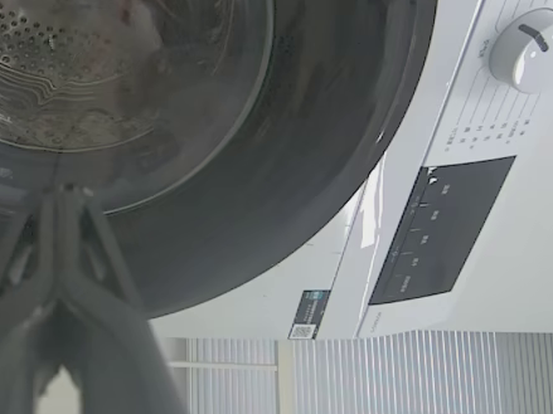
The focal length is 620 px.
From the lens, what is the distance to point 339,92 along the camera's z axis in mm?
443

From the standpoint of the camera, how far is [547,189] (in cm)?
61.7

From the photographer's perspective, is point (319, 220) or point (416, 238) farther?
point (416, 238)

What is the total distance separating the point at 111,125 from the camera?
487 mm

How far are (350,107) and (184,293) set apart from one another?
0.637ft

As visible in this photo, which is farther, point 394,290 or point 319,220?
point 394,290

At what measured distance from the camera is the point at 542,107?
0.55m

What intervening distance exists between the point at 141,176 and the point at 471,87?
24.9 cm

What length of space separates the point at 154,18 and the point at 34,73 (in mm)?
105

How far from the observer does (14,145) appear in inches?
19.23

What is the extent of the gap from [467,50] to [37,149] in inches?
12.95

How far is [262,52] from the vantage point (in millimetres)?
443

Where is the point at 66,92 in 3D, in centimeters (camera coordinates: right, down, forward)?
(-16.1, -9.1, 46.8)

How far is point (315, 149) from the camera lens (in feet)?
1.53

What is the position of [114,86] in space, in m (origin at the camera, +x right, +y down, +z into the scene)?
(-0.122, -0.094, 0.470)

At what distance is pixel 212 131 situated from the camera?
47.8 centimetres

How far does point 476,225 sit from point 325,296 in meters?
0.14

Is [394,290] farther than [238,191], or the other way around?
[394,290]

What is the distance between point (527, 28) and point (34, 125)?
1.180 ft

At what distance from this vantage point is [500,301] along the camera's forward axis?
71.1 centimetres

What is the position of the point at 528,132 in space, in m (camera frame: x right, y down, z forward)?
(0.189, -0.060, 0.564)
